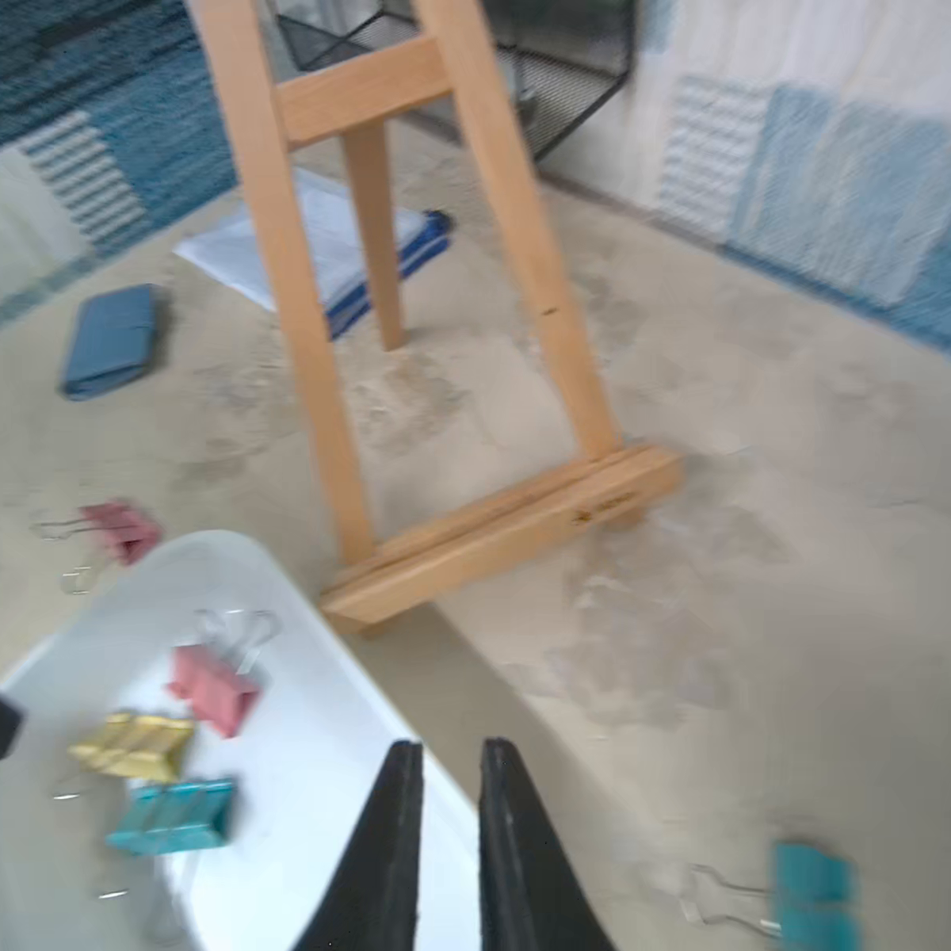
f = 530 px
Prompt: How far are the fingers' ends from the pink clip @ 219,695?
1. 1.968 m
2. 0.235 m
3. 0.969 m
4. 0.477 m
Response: 2

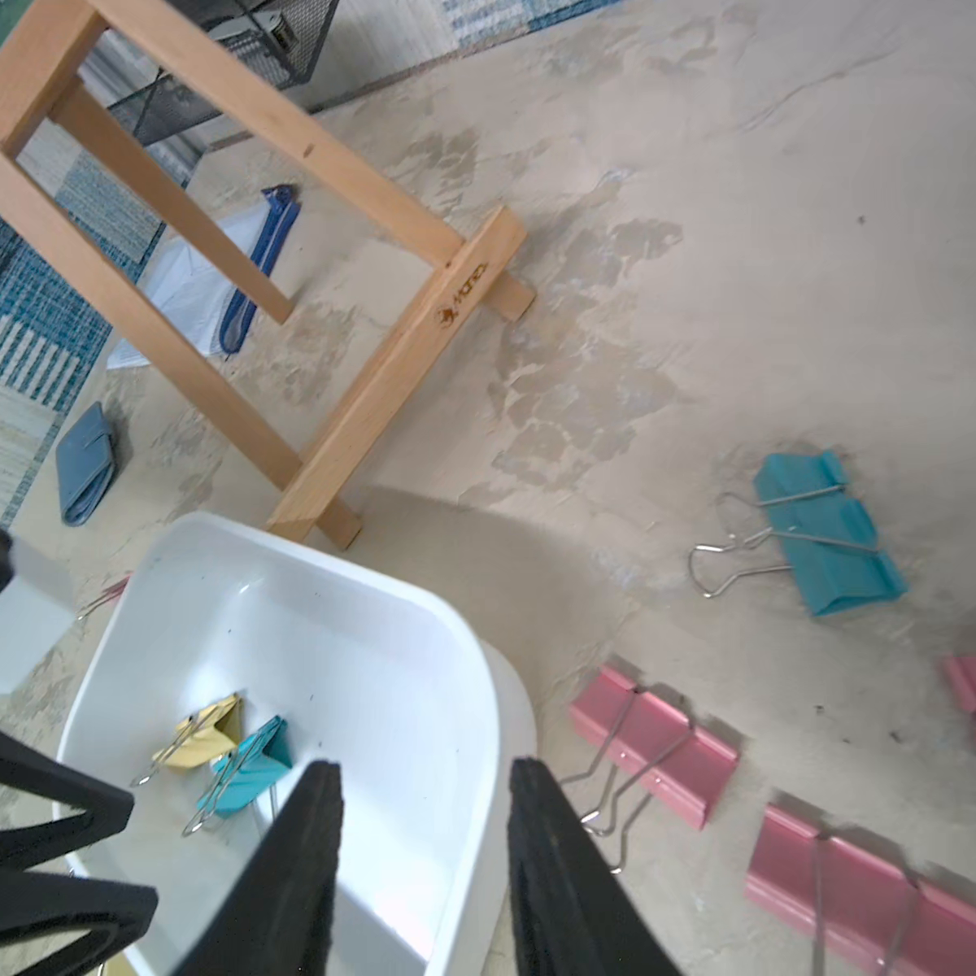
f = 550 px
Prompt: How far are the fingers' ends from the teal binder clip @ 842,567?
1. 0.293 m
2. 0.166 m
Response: 2

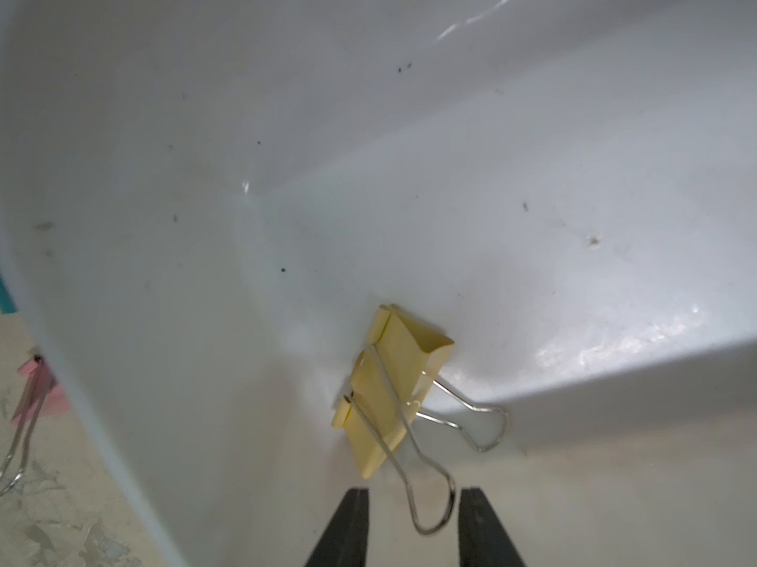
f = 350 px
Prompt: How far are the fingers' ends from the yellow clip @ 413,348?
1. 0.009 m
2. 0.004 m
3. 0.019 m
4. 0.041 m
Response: 4

